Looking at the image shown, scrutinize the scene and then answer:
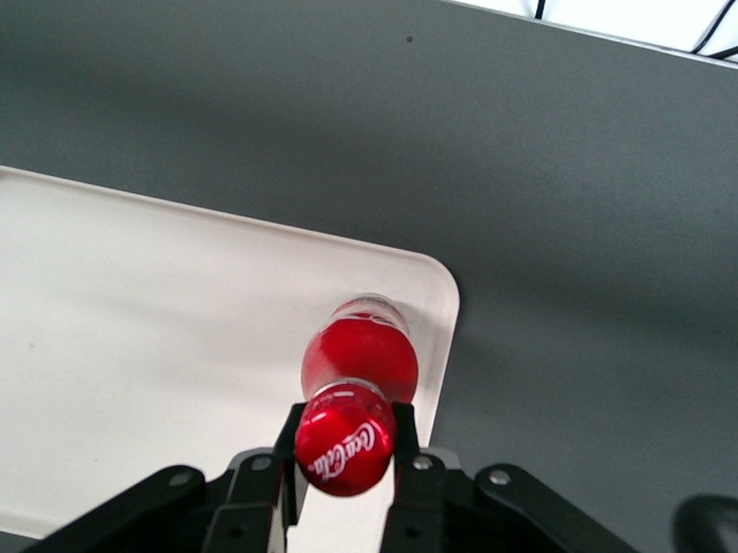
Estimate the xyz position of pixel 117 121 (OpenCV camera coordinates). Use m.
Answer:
(-0.184, -0.112, 0.315)

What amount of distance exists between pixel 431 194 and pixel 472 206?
3.0cm

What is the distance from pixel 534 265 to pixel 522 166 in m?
0.071

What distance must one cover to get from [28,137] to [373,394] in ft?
1.113

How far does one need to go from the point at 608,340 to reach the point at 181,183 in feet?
1.067

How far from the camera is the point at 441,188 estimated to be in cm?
31.6

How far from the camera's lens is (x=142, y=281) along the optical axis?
31.7 cm

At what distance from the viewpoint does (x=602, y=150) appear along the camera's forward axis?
1.023 ft

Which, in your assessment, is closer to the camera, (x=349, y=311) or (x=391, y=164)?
(x=349, y=311)

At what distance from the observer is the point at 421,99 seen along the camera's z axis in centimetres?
31.3

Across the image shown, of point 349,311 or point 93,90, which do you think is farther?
point 93,90

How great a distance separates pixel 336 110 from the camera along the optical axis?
315 mm

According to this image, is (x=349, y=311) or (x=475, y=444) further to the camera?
(x=475, y=444)

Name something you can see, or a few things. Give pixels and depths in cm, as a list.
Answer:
- coke bottle [359, 358]: 16.2 cm
- glossy red cap [344, 453]: 11.6 cm

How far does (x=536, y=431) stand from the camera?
32.2 cm

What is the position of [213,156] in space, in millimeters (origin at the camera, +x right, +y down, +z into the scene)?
(-114, -87, 316)

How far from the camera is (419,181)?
31.6cm

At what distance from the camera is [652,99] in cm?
30.9
